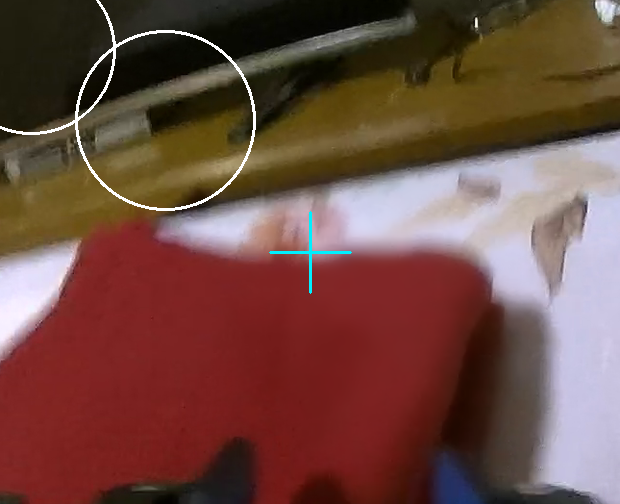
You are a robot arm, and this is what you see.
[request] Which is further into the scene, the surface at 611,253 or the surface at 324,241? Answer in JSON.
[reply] {"value": "surface at 324,241"}
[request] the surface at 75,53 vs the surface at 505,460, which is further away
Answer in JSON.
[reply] {"value": "surface at 75,53"}
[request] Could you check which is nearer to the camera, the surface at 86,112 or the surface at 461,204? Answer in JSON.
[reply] {"value": "surface at 461,204"}
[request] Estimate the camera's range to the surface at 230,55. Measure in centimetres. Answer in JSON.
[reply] {"value_cm": 88.0}
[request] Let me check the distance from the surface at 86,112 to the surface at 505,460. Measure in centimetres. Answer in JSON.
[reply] {"value_cm": 89.2}
